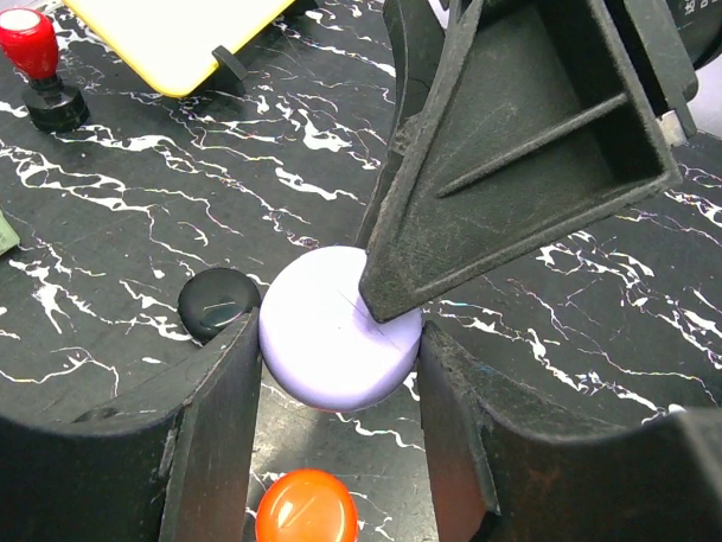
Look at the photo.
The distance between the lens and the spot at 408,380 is 288 millimetres.
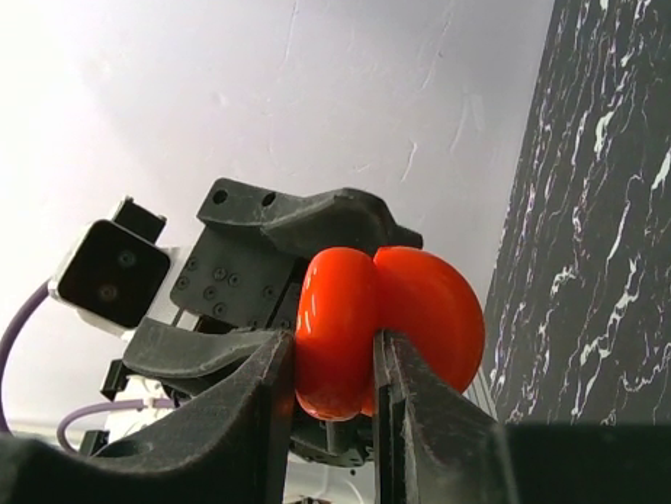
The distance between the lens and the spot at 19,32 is 782 millimetres.
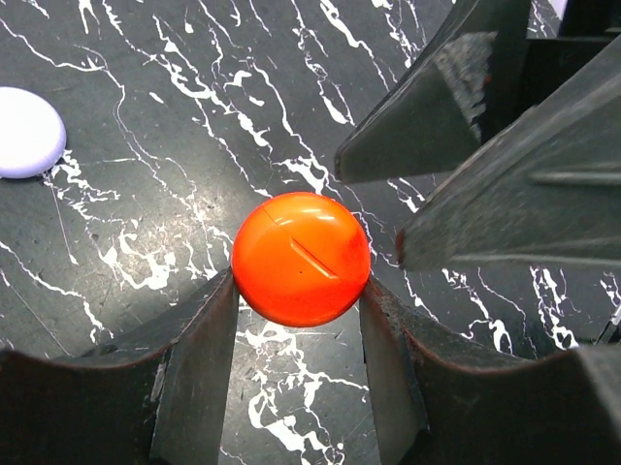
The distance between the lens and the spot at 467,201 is 89 millimetres.
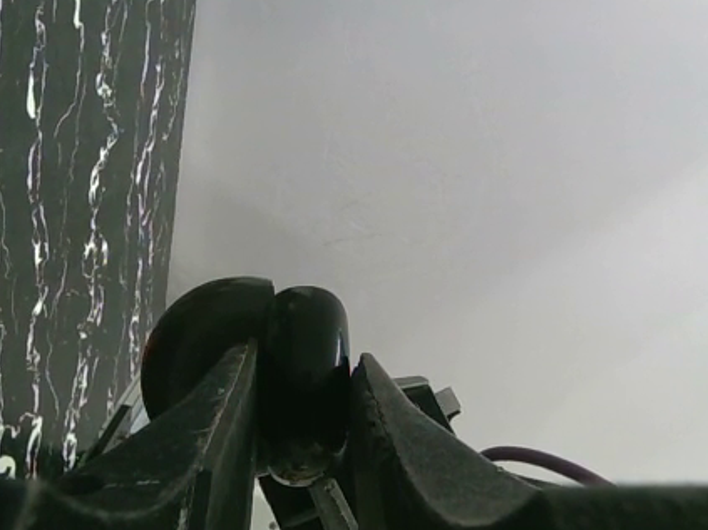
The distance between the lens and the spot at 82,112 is 432 millimetres.
